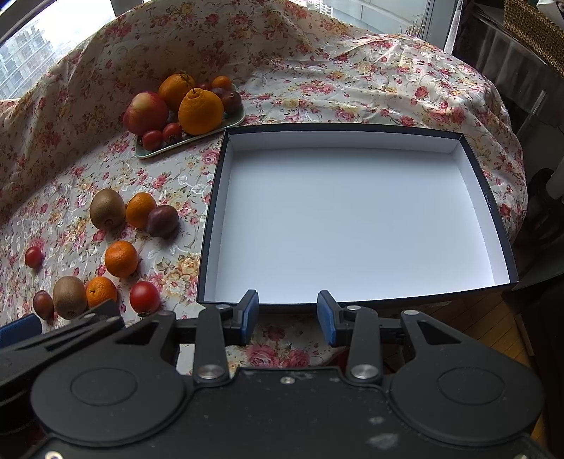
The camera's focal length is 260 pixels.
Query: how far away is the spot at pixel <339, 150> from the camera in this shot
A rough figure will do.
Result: 32 centimeters
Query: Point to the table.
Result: <279, 348>
